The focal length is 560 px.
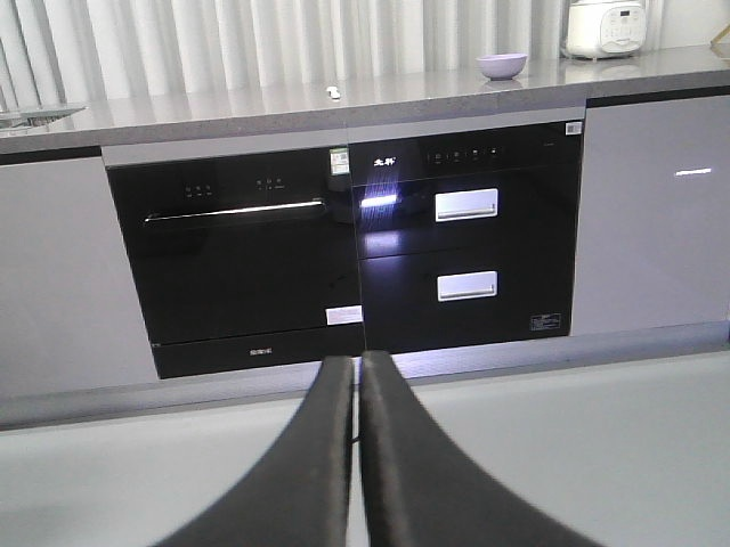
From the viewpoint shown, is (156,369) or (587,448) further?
(156,369)

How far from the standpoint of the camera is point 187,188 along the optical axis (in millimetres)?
1400

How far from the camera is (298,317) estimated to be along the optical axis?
5.136ft

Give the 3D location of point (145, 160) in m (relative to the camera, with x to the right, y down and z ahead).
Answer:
(-0.491, -0.219, 1.366)

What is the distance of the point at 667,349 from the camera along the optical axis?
1.696 metres

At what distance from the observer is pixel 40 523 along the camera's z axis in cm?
129.9

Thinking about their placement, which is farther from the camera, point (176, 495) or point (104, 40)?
point (104, 40)

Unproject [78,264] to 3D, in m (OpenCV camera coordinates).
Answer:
(-0.692, 0.035, 1.453)

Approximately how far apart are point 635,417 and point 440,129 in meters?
0.887

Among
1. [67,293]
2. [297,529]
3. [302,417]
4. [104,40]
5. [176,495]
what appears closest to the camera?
[297,529]

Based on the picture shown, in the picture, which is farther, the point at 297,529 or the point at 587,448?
the point at 587,448

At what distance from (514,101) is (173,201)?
2.839ft

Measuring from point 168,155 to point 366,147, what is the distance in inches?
18.84

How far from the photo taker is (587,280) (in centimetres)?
158.3

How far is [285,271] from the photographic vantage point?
4.937 feet

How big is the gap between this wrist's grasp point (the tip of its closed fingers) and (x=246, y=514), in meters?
0.056

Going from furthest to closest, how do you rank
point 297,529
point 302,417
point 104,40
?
point 104,40 > point 302,417 > point 297,529

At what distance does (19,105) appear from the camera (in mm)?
1926

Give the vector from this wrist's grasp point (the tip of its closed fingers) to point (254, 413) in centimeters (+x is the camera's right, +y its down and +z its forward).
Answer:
(-27.0, 42.9, 149.1)

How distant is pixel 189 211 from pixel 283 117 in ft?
1.097

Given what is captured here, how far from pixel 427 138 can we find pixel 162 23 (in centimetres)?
106.5

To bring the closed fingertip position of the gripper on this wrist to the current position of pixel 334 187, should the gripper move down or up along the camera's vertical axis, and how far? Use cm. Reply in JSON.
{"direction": "up", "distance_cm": 19.1}

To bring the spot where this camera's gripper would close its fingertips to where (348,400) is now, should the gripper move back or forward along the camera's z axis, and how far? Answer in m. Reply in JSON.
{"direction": "back", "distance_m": 0.024}

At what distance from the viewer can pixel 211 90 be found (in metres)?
1.909

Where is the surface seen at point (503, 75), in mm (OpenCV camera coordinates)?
(408, -468, 1517)

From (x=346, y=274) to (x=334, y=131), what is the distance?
38.4 centimetres

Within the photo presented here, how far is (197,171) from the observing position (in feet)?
4.548
